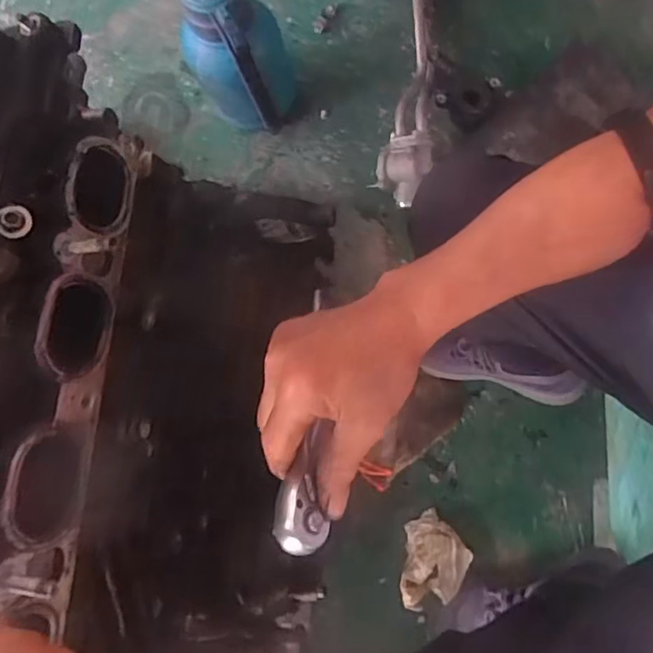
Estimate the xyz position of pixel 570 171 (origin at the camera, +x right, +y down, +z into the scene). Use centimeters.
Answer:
(15.5, -9.8, 33.5)

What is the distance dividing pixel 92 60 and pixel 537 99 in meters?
0.721

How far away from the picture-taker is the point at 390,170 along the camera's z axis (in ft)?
2.690

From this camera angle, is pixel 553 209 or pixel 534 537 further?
pixel 534 537

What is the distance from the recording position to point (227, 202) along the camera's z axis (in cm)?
52.8

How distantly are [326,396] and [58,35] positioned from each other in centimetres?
26.3

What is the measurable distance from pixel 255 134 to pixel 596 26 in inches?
23.89

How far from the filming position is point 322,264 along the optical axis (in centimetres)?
65.7

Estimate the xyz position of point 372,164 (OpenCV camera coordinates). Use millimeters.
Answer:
(76, -263, 884)

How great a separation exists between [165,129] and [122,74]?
0.403ft

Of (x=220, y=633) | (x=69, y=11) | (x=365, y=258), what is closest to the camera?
(x=220, y=633)

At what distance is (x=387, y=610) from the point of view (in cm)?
79.8

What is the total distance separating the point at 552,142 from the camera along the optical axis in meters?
0.844

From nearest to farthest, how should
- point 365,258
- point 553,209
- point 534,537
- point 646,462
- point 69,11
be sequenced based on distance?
point 553,209 → point 646,462 → point 534,537 → point 365,258 → point 69,11

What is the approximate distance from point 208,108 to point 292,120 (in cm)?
14.2

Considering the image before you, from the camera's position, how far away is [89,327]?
0.365 meters

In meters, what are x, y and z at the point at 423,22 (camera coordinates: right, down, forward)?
(0.157, -0.490, 0.848)

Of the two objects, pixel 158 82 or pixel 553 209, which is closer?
pixel 553 209

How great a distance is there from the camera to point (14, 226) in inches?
12.81

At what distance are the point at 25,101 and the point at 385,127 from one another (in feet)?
2.144

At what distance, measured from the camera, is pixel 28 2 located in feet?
3.110

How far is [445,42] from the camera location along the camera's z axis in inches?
35.08

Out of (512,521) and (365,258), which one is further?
(365,258)
